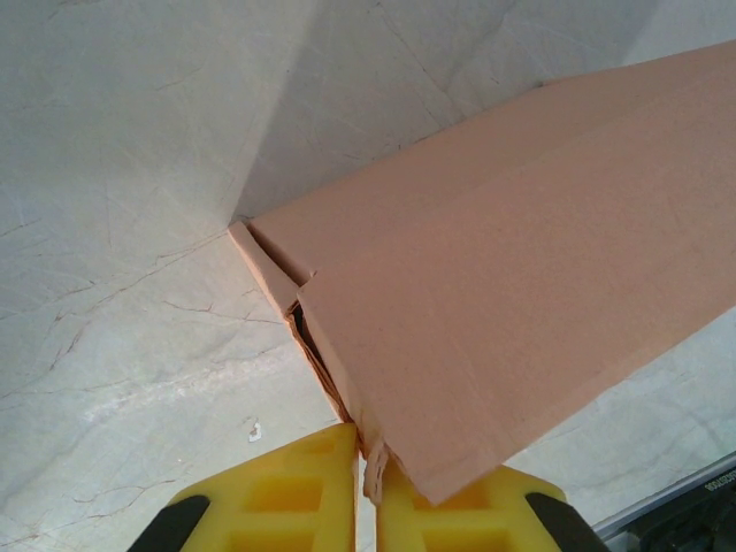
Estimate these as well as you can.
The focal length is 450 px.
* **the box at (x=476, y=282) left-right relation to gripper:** Right.
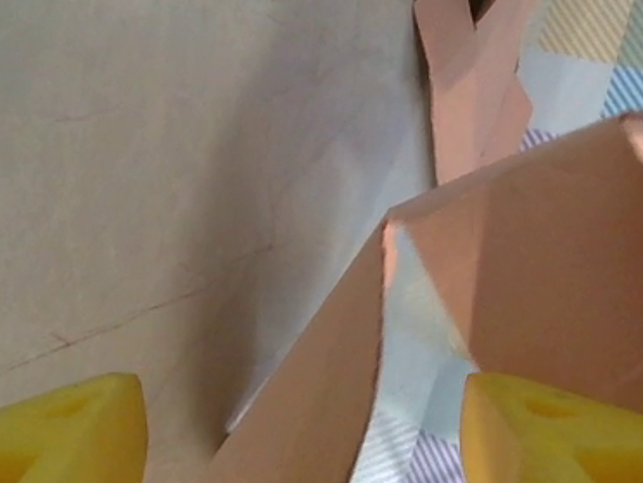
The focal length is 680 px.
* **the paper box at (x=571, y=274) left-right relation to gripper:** Right.
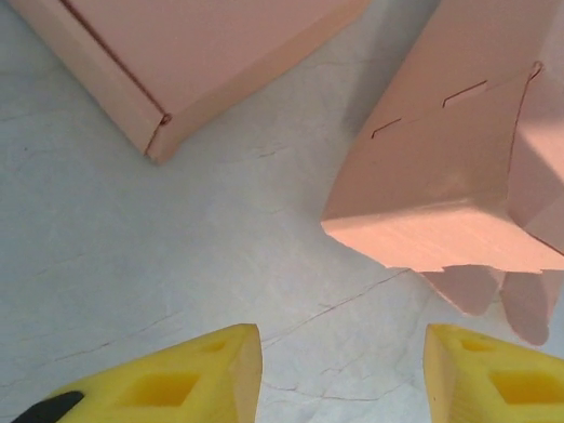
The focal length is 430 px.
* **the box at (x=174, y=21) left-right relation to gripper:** Left.
